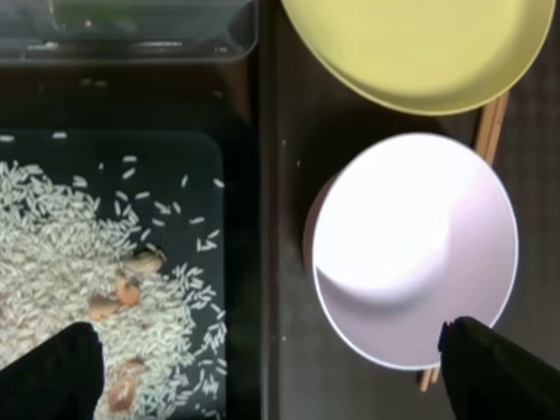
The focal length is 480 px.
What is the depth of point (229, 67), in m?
0.26
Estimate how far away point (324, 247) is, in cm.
27.0
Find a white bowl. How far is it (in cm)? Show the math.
Position in the image: (410, 250)
Opposite edges: (326, 313), (501, 183)
Size in the image = sqrt((501 - 326)**2 + (313 - 183)**2) = 218 px
Physical size ~ 12.4 cm
Distance from the camera = focal length * physical size / size in the image = 480 * 12.4 / 218 = 27.3 cm
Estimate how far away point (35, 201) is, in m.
0.23
